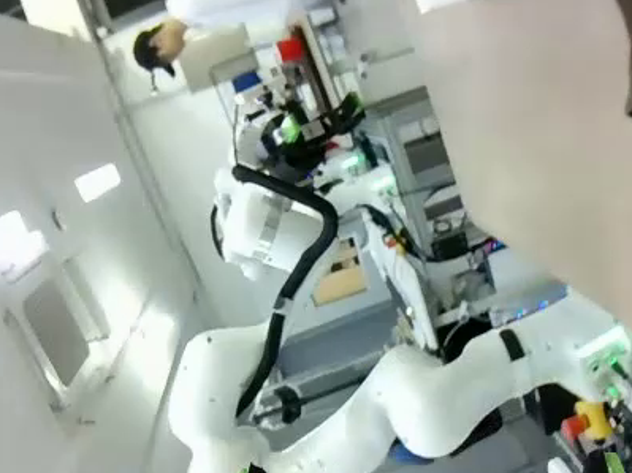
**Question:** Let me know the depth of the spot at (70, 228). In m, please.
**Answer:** 3.6

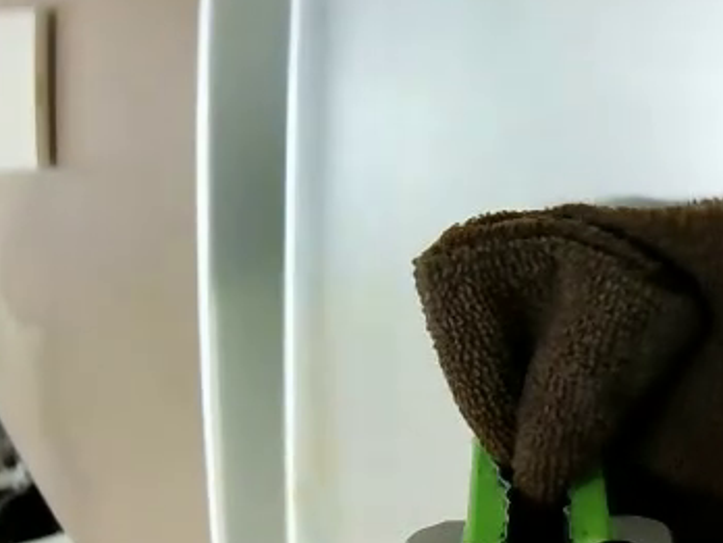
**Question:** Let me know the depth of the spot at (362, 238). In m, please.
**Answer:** 0.2

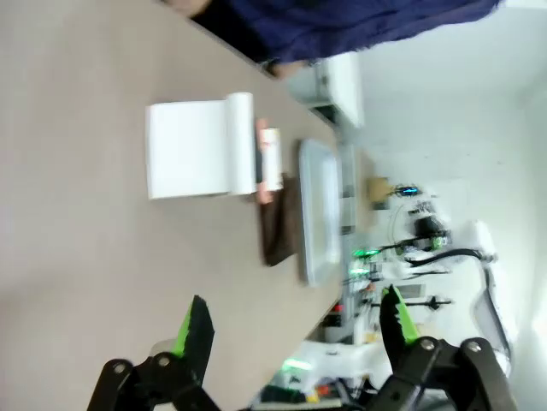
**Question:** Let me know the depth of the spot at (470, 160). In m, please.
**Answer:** 3.3

